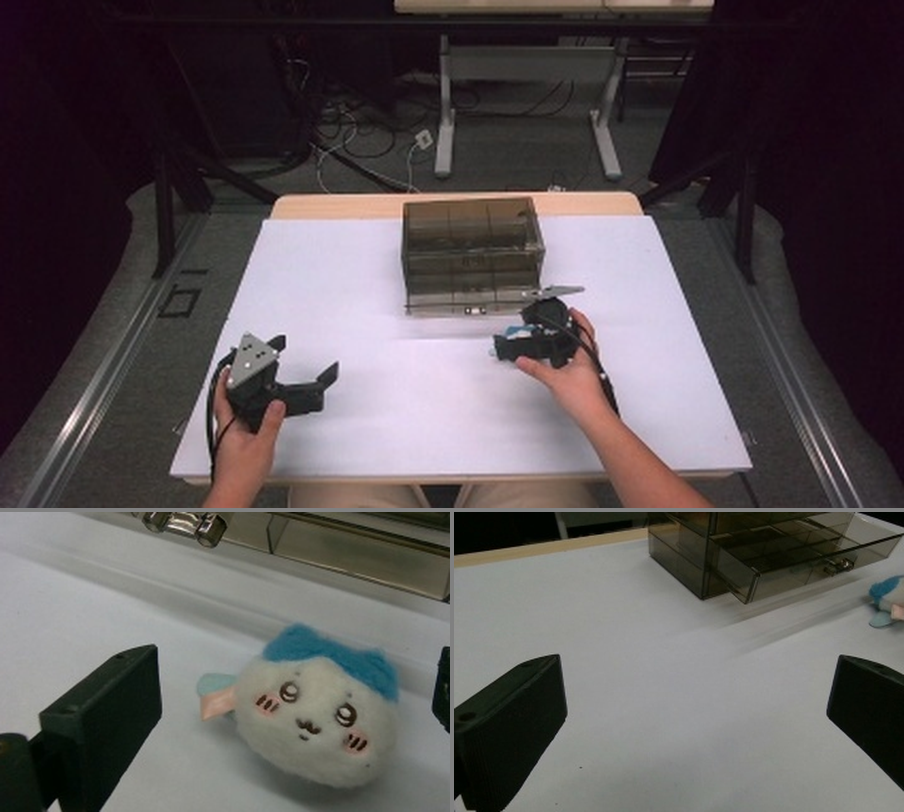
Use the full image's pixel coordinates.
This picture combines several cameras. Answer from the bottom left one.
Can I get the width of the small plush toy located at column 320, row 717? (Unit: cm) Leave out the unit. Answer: 6.0
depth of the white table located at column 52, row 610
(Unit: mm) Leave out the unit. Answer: 176
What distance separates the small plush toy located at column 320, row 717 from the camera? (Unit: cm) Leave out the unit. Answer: 10.7
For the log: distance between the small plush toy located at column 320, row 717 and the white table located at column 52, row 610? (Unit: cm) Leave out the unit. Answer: 16.0
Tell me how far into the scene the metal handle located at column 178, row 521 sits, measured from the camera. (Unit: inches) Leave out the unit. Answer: 5.0
